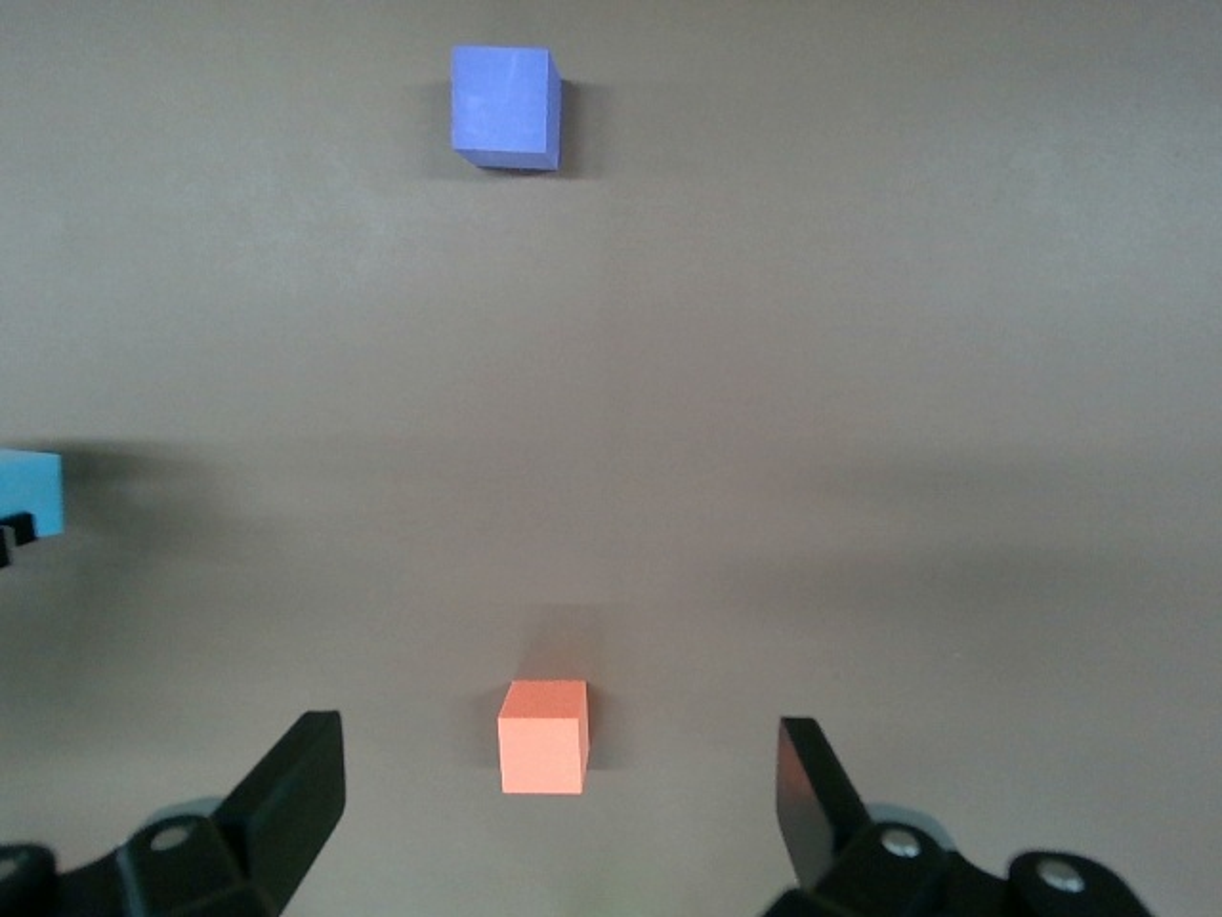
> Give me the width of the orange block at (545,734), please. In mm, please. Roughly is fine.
That'd be about 67 mm.
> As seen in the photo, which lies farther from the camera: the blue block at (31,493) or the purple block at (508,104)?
My answer is the blue block.
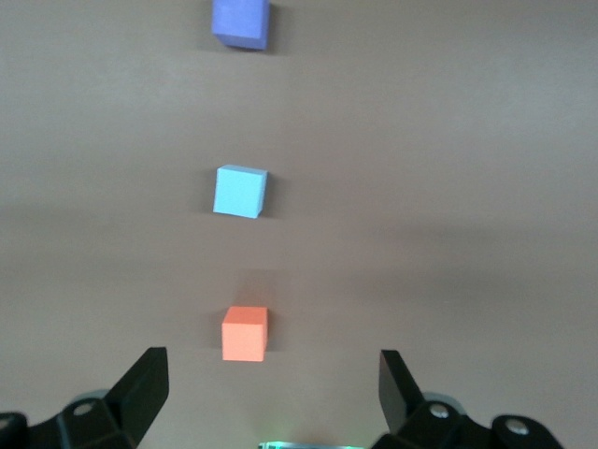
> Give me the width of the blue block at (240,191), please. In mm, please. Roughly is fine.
That'd be about 66 mm.
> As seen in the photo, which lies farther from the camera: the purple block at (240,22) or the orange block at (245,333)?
My answer is the orange block.
